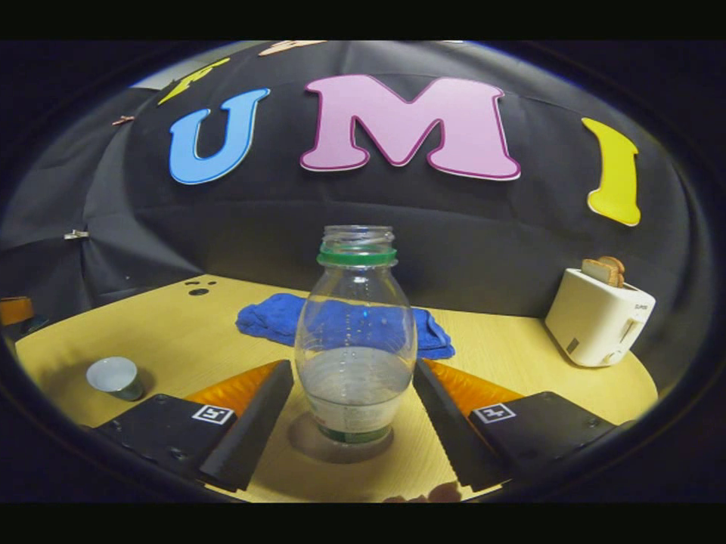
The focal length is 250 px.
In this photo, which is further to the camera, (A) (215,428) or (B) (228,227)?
(B) (228,227)

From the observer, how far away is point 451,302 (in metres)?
0.46

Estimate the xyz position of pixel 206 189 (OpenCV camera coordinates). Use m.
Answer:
(-0.354, -0.231, 0.467)

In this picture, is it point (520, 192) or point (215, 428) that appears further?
point (520, 192)

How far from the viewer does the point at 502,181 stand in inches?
13.92

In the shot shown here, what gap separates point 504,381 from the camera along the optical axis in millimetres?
250

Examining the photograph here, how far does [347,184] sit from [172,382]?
0.44 meters

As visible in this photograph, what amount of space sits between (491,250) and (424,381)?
14.19 inches

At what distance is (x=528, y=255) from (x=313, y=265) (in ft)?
1.39

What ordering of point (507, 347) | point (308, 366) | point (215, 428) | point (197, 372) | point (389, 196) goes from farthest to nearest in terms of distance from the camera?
point (389, 196), point (507, 347), point (197, 372), point (308, 366), point (215, 428)

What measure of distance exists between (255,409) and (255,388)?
21 millimetres

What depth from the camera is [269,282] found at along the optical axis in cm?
55.4

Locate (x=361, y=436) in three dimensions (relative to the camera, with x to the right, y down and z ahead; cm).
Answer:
(0.1, 12.7, 13.5)

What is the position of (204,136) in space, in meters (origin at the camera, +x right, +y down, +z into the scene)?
(-0.364, -0.386, 0.419)

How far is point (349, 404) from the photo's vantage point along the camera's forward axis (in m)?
0.12

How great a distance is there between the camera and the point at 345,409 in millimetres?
118

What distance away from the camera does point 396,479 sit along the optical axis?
0.12m

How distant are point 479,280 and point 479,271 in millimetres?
20

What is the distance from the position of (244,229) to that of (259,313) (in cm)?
24.9

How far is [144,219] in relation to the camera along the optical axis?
0.49 m

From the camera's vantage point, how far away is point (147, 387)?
18.0 cm

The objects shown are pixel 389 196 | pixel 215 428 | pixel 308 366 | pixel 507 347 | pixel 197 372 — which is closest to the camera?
pixel 215 428

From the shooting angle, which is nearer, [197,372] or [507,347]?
[197,372]
